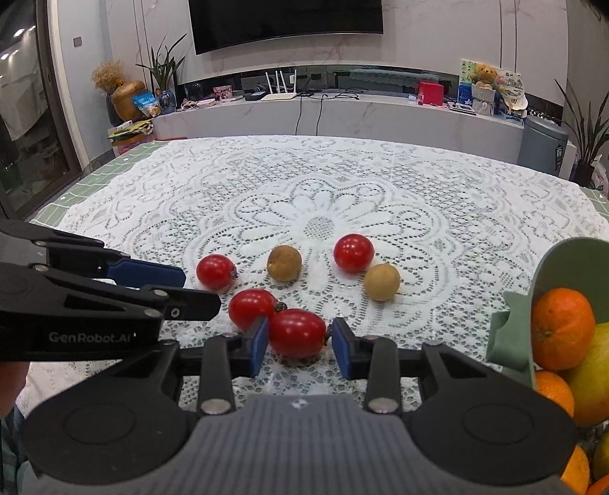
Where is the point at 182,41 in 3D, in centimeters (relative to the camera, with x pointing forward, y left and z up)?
(148.5, 83.9, 153.7)

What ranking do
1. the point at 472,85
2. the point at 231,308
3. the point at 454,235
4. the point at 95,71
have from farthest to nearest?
the point at 95,71, the point at 472,85, the point at 454,235, the point at 231,308

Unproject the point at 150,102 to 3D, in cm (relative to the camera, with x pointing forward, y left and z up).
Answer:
(173.5, 114.6, 116.9)

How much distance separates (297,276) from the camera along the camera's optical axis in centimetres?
21.6

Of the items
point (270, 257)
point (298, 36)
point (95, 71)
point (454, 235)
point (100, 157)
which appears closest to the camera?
point (270, 257)

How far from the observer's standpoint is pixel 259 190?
34.3 centimetres

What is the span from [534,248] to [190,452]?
32.2 cm

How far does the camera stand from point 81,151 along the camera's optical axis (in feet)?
6.260

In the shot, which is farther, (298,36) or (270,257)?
(298,36)

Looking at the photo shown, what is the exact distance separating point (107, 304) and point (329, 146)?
429mm

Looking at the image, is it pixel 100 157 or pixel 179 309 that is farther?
pixel 100 157

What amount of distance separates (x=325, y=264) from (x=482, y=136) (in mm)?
1445

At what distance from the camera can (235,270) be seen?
0.710 ft

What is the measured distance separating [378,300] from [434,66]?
1668mm

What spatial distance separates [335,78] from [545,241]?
1667 millimetres

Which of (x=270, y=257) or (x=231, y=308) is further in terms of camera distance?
(x=270, y=257)

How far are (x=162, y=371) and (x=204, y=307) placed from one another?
3.48 inches

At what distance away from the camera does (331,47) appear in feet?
4.399

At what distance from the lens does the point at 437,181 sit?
335mm

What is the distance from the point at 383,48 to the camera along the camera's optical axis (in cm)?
125.6

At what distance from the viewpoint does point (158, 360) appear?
78mm

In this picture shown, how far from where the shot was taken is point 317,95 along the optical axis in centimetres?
143.2

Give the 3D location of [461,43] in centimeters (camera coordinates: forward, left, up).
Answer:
(106.1, -90.2, 118.7)
